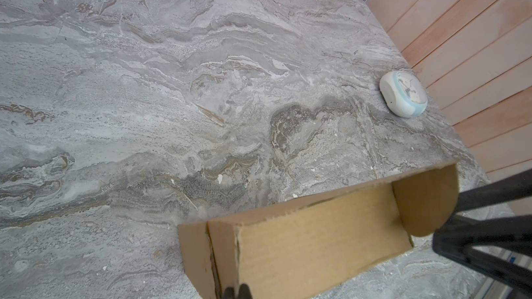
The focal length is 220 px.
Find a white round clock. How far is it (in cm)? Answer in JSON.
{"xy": [403, 91], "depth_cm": 46.3}
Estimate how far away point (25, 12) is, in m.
0.294
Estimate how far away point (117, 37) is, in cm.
32.7
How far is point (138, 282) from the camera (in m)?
0.231
